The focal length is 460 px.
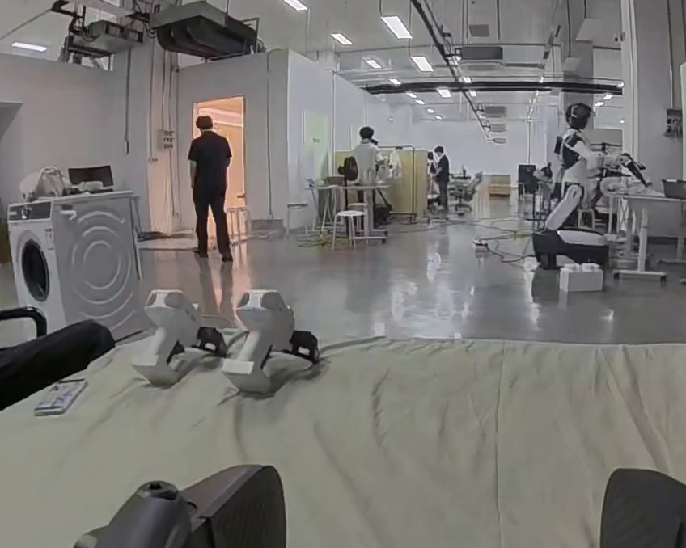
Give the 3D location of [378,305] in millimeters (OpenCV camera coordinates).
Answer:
(252, 232, 3332)

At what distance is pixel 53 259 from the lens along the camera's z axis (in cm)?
210.2

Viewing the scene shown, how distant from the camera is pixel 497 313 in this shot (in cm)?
290.9

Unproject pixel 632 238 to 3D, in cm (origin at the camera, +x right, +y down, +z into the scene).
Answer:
(283.9, -35.8, 391.6)

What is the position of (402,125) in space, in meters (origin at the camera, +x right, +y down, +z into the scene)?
(0.902, -2.405, 7.155)

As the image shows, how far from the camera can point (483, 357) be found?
90.5cm

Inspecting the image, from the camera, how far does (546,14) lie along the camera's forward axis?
6129 millimetres

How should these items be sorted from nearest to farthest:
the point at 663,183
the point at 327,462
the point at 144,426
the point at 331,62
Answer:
the point at 327,462
the point at 144,426
the point at 663,183
the point at 331,62

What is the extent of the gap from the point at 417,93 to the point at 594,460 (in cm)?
717.1

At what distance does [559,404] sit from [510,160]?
6588mm

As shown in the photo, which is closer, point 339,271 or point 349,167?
point 339,271

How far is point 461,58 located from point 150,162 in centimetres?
524.7

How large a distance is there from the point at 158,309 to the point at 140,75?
286.05 inches

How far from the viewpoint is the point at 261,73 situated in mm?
6886

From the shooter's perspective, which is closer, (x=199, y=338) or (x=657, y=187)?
(x=199, y=338)

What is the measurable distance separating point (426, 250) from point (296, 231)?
8.090 feet

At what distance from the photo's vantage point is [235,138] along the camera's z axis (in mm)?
7337

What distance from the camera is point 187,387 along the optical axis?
86.0 cm

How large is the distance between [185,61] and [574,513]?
8.530m

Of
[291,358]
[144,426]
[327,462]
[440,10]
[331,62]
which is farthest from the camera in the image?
[331,62]

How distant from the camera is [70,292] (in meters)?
2.171

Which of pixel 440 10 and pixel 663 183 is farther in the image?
pixel 440 10

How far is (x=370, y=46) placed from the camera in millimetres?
7335
